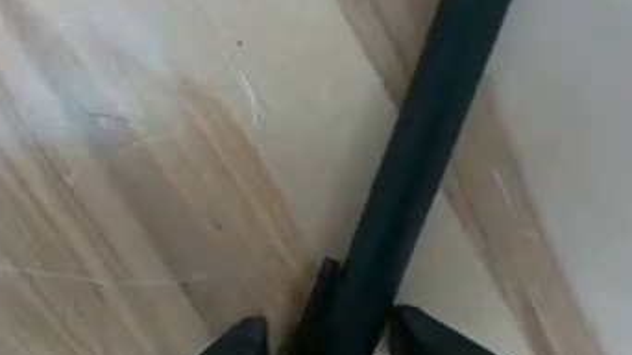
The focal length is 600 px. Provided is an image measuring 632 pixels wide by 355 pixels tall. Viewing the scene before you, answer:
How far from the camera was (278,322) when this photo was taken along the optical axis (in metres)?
0.096

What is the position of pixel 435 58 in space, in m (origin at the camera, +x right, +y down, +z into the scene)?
(0.016, -0.016, 0.086)

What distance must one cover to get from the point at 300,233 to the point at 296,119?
0.018 meters

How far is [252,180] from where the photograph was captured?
3.58 inches

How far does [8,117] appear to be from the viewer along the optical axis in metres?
0.086

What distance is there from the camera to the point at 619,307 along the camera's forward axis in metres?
0.099

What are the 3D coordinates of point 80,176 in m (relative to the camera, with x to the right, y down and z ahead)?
(-0.036, 0.000, 0.089)

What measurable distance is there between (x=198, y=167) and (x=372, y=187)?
0.086 feet

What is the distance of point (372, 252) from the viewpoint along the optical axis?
90mm

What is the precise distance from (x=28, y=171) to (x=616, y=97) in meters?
0.088

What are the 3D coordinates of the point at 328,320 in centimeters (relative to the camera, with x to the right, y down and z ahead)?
(0.2, 2.3, 9.3)

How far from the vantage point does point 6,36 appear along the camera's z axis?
0.276 ft

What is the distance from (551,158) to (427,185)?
2.0 cm

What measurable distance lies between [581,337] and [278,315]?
0.165 feet

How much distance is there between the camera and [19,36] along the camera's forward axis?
0.084 meters

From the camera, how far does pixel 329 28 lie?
8.7 centimetres

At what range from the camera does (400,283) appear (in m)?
0.094
